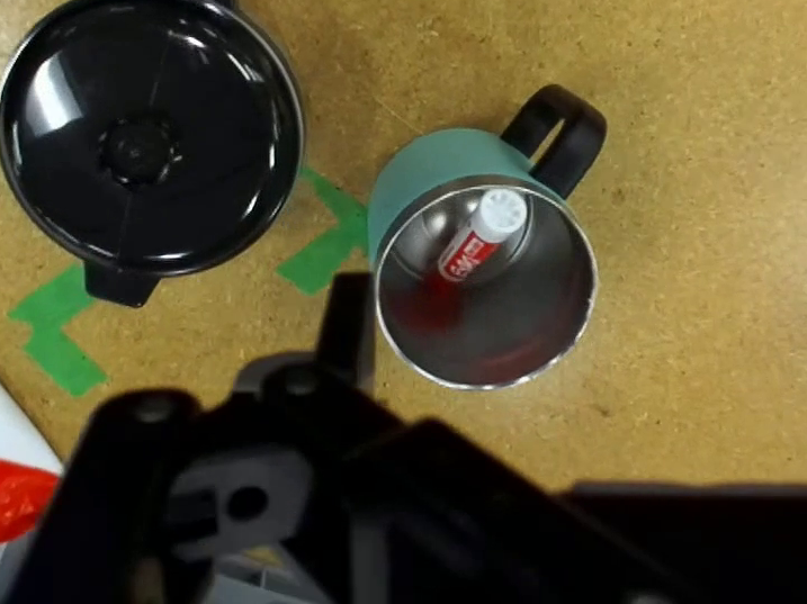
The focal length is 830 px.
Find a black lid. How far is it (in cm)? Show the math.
Position in the image: (151, 124)
Endpoints: (5, 81), (294, 178)
Size in the image = √((294 − 5)² + (178 − 81)²) = 305 px
Physical size ≈ 11.7 cm
Distance = focal length × physical size / size in the image = 830 × 11.7 / 305 = 31.8 cm
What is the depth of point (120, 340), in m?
0.429
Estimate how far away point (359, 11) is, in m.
0.400
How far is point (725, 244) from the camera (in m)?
0.455
